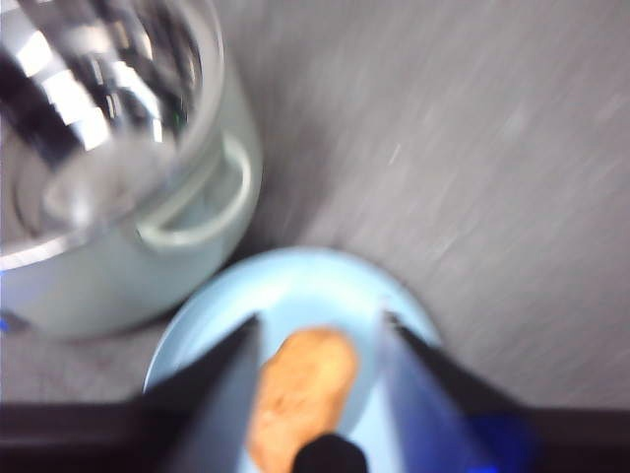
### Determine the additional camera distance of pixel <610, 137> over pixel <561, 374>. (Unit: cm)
Roughly 8.1cm

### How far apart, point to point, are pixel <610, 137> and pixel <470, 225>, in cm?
Roughly 15.5cm

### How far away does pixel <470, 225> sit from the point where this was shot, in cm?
Roughly 35.9cm

